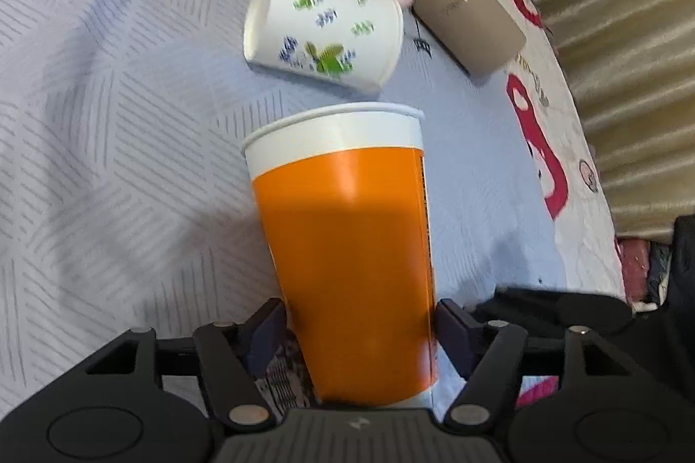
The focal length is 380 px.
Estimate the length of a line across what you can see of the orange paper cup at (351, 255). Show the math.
Physical size ≈ 6.5 cm
Edge pixels: (273, 261), (430, 250)
Size in pixels = √((430 − 273)² + (261 − 250)²) = 157 px
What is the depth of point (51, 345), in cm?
10.8
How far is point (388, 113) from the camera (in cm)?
14.0
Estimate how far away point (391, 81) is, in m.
0.281
